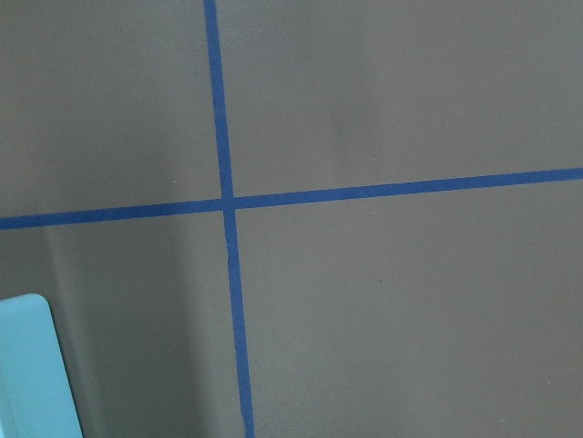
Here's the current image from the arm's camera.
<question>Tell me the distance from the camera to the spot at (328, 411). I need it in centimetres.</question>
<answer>roughly 37.3 cm</answer>
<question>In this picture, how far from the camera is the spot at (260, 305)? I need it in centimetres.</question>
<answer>roughly 36.3 cm</answer>
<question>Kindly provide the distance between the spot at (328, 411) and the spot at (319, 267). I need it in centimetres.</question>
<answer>roughly 12.9 cm</answer>
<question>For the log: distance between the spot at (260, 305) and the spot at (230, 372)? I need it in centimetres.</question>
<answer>roughly 6.4 cm</answer>
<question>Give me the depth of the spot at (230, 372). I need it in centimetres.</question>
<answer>roughly 36.3 cm</answer>
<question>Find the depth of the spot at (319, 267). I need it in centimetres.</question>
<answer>roughly 36.7 cm</answer>
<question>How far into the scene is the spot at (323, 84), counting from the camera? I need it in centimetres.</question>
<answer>roughly 36.0 cm</answer>
